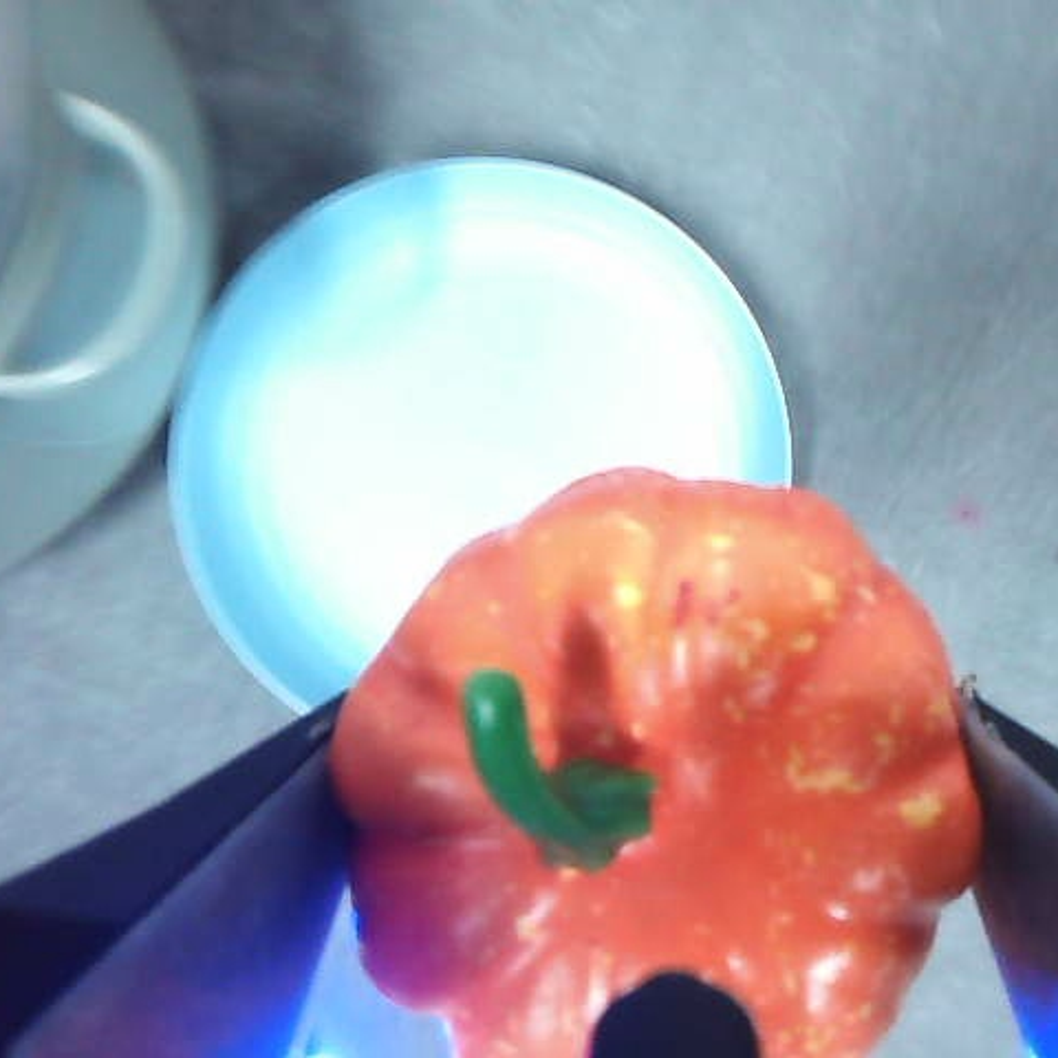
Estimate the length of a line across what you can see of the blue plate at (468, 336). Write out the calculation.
Actual size ≈ 19.4 cm
Edges: (174, 519), (714, 265)
Size in pixels = √((714 - 174)² + (519 - 265)²) = 597 px
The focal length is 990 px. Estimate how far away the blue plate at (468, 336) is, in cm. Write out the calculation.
Depth = focal length · actual size / size in pixels = 990 · 19.4 / 597 = 32.2 cm
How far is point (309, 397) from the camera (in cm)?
34.4
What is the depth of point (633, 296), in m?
0.348
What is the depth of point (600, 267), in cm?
34.7
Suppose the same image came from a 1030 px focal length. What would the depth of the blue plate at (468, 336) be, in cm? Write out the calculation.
Depth = focal length · actual size / size in pixels = 1030 · 19.4 / 597 = 33.5 cm
